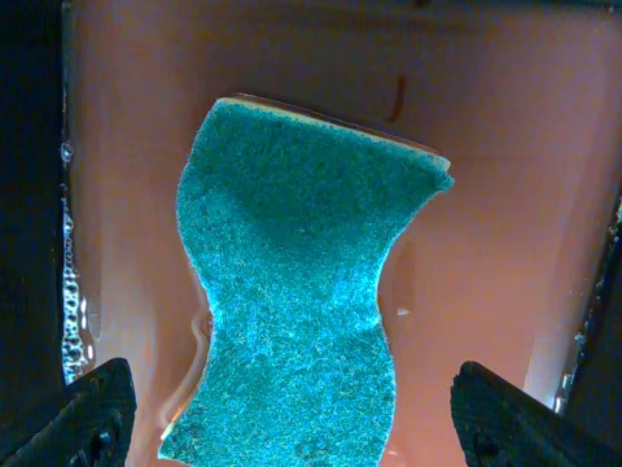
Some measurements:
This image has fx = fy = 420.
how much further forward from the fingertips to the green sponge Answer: ~3.8 centimetres
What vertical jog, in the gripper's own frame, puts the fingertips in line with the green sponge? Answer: up: 3.2 centimetres
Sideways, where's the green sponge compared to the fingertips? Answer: right: 0.4 centimetres
